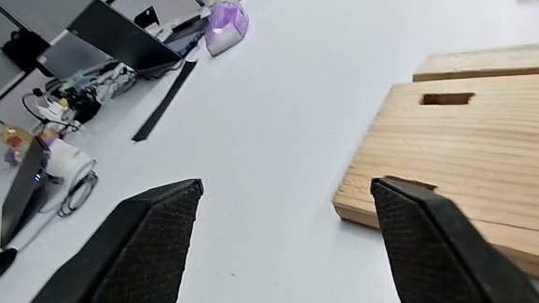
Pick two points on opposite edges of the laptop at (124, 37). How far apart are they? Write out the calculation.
Physical size ≈ 33.7 cm
Edge pixels: (70, 24), (185, 53)
Apparent size = √((185 − 70)² + (53 − 24)²) = 119 px
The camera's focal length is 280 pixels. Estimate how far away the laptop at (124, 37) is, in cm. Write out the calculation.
Depth = focal length × physical size ÷ apparent size = 280 × 33.7 ÷ 119 = 79.3 cm
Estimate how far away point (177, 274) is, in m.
0.08
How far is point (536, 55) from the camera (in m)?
0.21
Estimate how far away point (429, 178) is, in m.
0.19
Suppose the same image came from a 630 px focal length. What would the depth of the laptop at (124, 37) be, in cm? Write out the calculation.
Depth = focal length × physical size ÷ apparent size = 630 × 33.7 ÷ 119 = 178.4 cm
